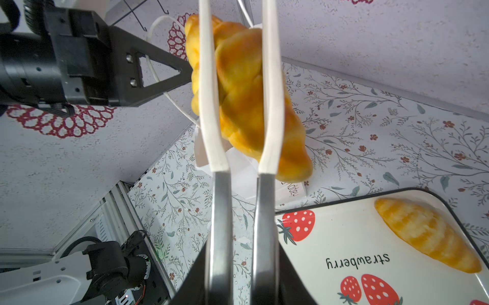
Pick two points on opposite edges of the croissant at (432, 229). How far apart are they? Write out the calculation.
True size ≈ 6.6 cm
Edges: (417, 250), (442, 216)
Apparent size = √((442 - 417)² + (250 - 216)²) = 42 px
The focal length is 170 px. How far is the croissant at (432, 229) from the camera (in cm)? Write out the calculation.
Distance = focal length × true size / apparent size = 170 × 6.6 / 42 = 26.7 cm
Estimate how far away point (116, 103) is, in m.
0.165
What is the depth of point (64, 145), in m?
0.468
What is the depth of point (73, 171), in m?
0.512
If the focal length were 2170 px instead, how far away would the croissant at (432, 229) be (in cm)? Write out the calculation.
Distance = focal length × true size / apparent size = 2170 × 6.6 / 42 = 341.0 cm
